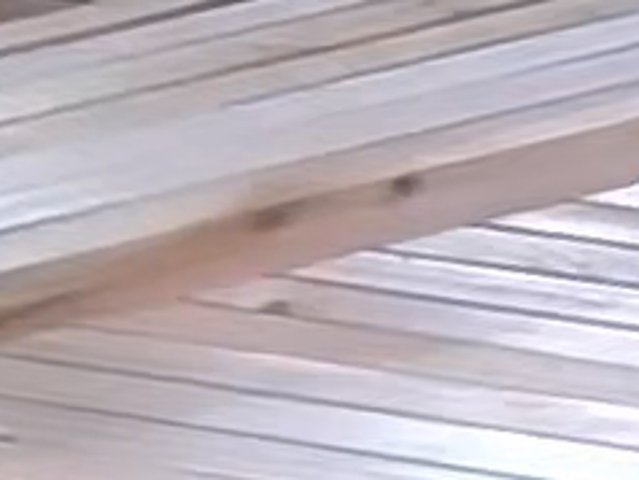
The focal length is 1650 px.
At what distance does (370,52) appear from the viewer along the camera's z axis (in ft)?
2.079

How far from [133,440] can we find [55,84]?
142mm

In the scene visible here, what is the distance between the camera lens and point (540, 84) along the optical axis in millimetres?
614

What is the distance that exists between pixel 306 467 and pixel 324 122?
0.131 metres

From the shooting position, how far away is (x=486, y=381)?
58.1 cm

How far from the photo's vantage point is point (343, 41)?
63.7cm

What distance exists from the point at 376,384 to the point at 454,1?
15.8 cm

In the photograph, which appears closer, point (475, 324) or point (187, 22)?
point (475, 324)

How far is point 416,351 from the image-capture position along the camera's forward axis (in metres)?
0.591

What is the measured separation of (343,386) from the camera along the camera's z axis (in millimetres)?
584

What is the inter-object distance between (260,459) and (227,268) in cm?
7.6

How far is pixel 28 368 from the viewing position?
599mm

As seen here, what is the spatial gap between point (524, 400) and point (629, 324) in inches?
1.96

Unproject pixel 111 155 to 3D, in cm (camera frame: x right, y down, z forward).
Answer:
(-7.5, -3.1, 61.1)

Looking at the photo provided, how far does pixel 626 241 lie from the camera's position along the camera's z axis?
615mm

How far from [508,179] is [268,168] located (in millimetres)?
88

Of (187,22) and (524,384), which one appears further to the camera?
(187,22)

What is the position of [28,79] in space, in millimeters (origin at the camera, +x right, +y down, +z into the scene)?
(-109, -60, 633)

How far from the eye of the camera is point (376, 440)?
22.45 inches

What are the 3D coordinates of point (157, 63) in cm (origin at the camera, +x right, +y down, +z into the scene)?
(-6.1, -6.7, 63.8)
